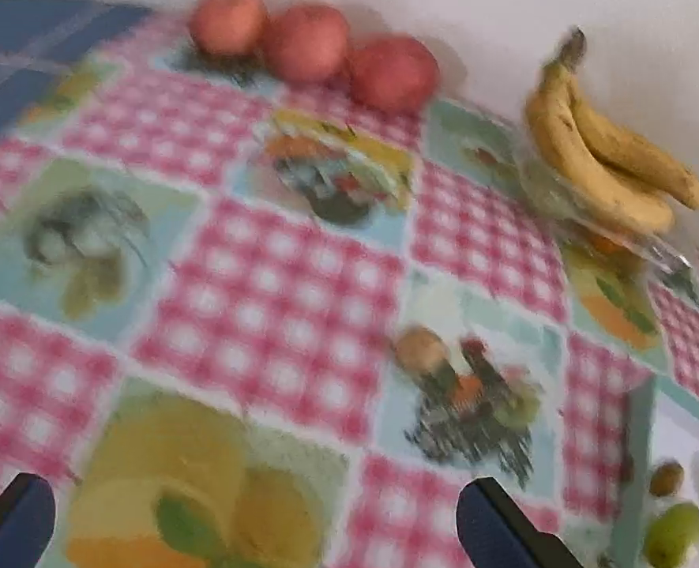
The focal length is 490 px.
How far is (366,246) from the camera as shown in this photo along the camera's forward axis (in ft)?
0.997

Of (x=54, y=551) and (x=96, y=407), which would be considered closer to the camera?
(x=54, y=551)

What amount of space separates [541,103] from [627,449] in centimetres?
25.9

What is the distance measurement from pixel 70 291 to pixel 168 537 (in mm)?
138

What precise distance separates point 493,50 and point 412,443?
1.301ft

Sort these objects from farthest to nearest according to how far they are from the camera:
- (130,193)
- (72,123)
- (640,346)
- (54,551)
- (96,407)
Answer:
(640,346)
(72,123)
(130,193)
(96,407)
(54,551)

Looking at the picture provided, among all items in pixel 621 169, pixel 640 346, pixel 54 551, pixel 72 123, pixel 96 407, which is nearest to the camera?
pixel 54 551

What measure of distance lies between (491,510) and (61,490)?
0.577 ft

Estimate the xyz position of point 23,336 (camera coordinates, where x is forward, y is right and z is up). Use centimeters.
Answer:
(20.1, -16.1, -2.3)

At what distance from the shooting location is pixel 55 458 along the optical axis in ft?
0.572

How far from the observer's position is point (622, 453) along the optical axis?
279mm

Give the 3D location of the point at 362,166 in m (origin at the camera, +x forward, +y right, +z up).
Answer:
(0.352, 0.011, 0.087)

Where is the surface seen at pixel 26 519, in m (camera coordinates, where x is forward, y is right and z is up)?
(0.074, -0.064, -0.048)

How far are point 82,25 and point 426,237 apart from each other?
40.6cm

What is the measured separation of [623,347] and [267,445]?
27.8 centimetres

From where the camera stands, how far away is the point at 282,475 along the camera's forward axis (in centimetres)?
20.6

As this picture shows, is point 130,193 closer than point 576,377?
Yes

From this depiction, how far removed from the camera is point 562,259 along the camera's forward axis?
368 millimetres

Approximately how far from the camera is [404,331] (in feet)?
0.847

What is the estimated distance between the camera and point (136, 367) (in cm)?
21.3

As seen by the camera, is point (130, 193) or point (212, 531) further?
point (130, 193)

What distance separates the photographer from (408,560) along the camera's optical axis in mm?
200

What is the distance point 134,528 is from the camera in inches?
6.68
